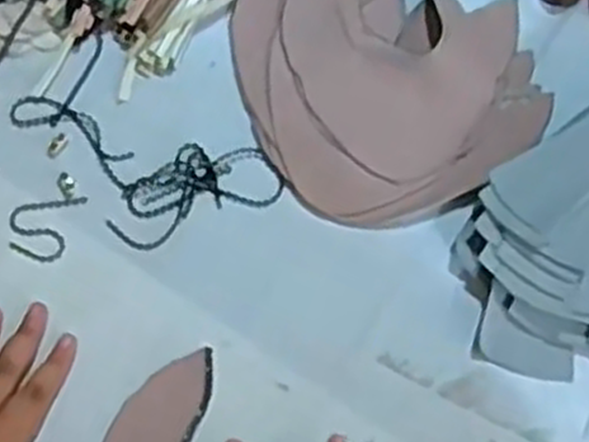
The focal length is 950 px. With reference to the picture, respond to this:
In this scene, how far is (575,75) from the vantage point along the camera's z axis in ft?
2.284

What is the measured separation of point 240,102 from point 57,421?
250 mm

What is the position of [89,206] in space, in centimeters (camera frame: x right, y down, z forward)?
(-14.1, -1.0, 64.9)

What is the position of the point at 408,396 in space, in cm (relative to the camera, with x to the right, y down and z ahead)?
(7.2, 11.1, 62.0)

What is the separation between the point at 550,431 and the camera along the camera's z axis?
0.619 m

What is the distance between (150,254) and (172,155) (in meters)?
0.073

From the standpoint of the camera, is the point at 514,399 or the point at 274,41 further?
the point at 274,41

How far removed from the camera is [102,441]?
597 millimetres

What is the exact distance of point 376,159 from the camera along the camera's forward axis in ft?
2.175

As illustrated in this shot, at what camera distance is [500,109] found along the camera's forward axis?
2.205 feet

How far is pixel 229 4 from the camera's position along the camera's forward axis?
0.698m

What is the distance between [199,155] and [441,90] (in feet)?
0.582

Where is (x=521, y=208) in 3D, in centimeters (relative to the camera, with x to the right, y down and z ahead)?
(14.5, -0.8, 61.9)

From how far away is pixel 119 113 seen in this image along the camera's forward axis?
676mm

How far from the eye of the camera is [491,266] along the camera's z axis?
0.624 m

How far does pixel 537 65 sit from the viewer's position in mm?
697

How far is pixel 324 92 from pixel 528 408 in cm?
25.2

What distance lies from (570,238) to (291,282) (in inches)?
7.11

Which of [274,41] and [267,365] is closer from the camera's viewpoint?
[267,365]

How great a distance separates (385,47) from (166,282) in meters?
0.231
